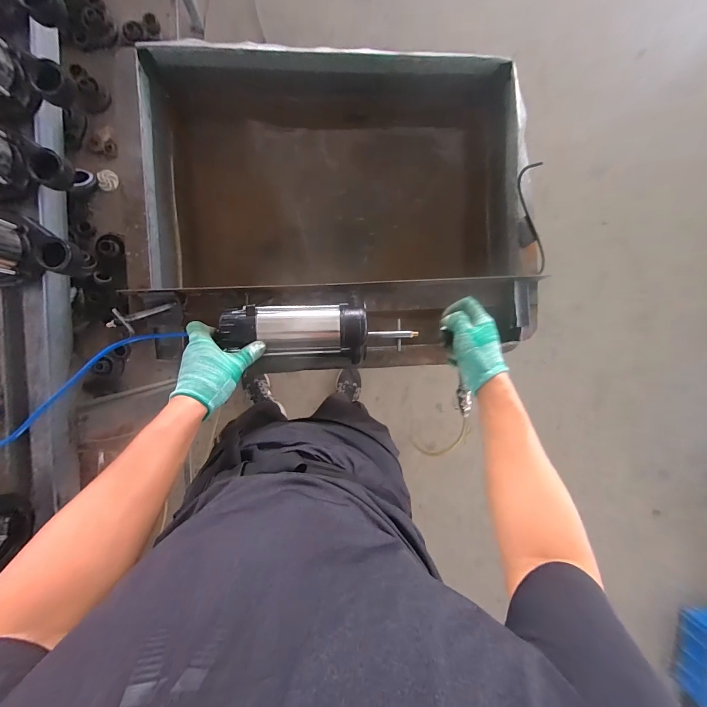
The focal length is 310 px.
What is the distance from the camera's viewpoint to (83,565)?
11.02 inches

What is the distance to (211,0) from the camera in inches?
46.93

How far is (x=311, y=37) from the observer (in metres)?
1.319

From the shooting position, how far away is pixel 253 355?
0.466m

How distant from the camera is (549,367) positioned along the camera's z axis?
52.85 inches

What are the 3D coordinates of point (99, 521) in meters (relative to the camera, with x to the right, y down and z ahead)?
(-0.247, 0.163, 0.300)

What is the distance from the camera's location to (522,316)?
59.3 cm

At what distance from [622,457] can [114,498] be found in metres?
2.195

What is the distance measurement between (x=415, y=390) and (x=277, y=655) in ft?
4.061

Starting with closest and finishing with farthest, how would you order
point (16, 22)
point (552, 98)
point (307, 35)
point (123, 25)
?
point (16, 22), point (123, 25), point (307, 35), point (552, 98)

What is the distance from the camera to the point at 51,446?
54.1 centimetres

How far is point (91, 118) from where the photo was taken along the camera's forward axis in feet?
3.941

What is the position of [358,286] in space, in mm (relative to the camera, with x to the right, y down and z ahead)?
(9, -129, 595)

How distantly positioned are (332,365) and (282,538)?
1.153ft

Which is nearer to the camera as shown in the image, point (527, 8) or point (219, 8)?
point (219, 8)

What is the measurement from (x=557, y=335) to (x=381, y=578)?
1.423 m

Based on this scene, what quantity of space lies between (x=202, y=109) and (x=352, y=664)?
32.19 inches

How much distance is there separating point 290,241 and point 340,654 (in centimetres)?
72.2

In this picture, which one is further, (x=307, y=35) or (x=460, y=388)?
(x=307, y=35)

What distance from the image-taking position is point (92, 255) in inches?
49.02

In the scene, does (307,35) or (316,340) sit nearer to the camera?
(316,340)

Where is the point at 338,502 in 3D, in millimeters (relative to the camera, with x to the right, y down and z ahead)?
(-16, 154, 318)

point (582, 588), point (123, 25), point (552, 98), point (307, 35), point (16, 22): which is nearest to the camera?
point (582, 588)
